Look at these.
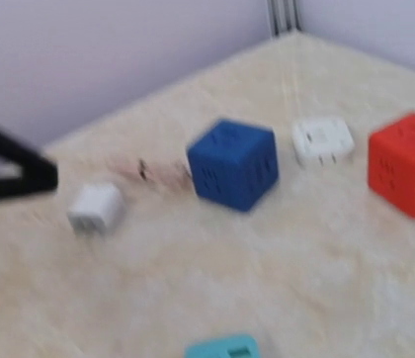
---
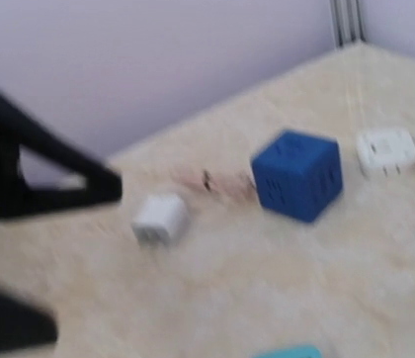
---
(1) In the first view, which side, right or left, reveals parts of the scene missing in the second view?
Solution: right
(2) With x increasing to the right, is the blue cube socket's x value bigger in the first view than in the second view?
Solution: no
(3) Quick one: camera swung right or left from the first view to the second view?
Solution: left
